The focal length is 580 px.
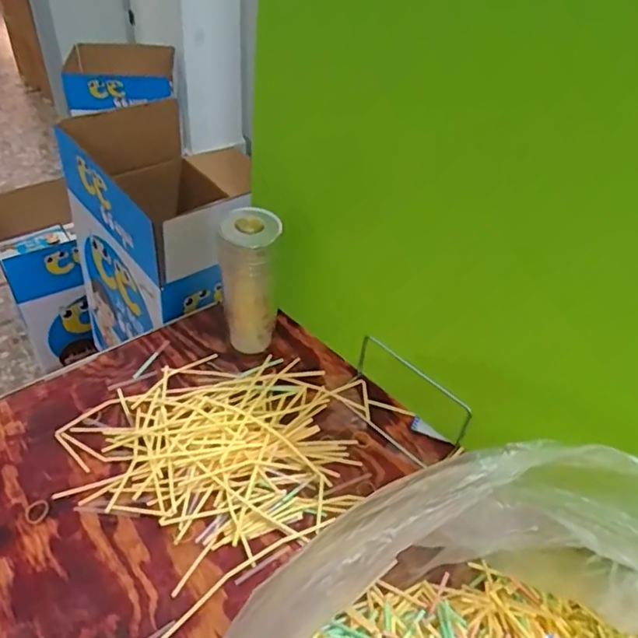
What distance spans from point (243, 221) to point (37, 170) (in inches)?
66.87

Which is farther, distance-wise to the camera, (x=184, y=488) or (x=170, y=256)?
(x=170, y=256)

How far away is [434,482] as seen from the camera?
0.397m

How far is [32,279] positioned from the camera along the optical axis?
110.0 centimetres

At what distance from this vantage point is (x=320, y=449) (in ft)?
2.086

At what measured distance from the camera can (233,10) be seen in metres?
1.501

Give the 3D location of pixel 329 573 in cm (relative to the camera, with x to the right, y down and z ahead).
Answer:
(0.8, 18.2, 41.5)

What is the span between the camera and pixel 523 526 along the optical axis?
46.7 cm

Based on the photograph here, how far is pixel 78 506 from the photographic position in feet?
1.885

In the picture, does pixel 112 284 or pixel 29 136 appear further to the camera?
pixel 29 136

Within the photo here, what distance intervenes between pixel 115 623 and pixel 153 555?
6.3 centimetres

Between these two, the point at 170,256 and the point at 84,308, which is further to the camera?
the point at 84,308

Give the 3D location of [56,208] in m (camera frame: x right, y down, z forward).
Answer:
(-0.546, -0.231, 1.209)

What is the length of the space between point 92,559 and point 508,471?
38.6cm

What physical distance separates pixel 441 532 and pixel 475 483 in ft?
0.287

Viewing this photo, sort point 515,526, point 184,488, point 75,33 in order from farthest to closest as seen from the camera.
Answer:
point 75,33 > point 184,488 > point 515,526

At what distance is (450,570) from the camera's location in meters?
0.539

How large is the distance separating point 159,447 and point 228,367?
13.7 cm

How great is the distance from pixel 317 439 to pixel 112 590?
247 mm

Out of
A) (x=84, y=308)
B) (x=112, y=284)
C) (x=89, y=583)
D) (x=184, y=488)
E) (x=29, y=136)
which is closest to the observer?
(x=89, y=583)

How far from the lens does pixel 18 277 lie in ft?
3.590

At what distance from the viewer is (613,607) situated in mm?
472

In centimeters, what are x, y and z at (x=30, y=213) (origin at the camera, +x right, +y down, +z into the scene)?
(-59.9, -21.9, 120.9)
